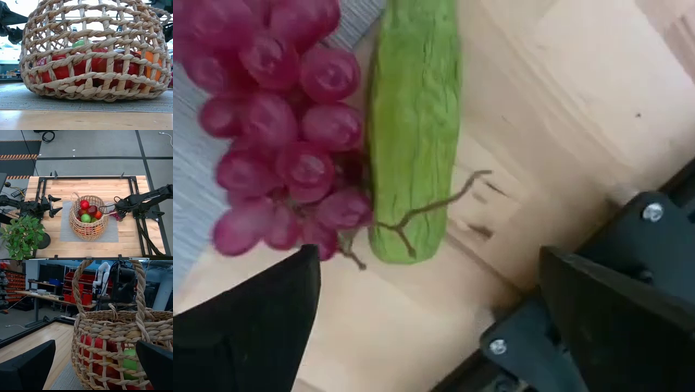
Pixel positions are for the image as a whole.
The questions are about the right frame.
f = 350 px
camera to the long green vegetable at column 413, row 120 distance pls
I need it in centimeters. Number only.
13.4
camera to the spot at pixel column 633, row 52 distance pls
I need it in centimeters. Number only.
17.8
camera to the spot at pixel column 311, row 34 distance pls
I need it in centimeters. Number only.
11.9
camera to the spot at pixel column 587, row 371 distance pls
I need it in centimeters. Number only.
8.8
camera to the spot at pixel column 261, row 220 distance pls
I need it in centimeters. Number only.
13.2
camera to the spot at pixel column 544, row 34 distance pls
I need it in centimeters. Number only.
16.9
